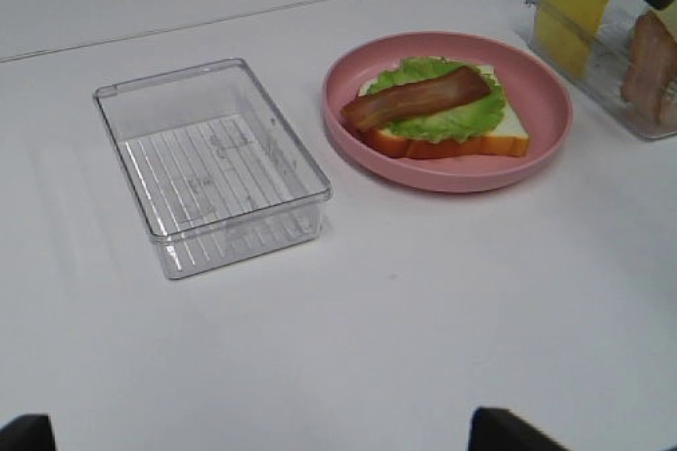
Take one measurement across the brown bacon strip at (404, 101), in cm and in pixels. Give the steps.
True span ≈ 12.6 cm
Opposite edges: (346, 119), (483, 79)
Apparent span = √((483 - 346)² + (119 - 79)²) = 143 px
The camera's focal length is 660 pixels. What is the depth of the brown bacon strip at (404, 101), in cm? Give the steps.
Depth = focal length · true span / apparent span = 660 · 12.6 / 143 = 58.2 cm
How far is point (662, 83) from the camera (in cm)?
53.7
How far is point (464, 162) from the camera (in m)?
0.549
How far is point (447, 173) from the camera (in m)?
0.510
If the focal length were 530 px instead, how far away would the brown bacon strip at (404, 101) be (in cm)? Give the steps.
Depth = focal length · true span / apparent span = 530 · 12.6 / 143 = 46.7 cm
